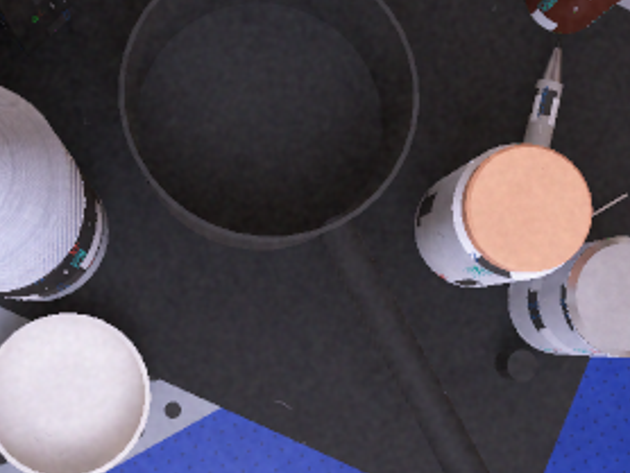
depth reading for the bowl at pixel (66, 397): 682 mm.
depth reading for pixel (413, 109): 628 mm.
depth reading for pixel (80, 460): 669 mm.
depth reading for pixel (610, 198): 735 mm.
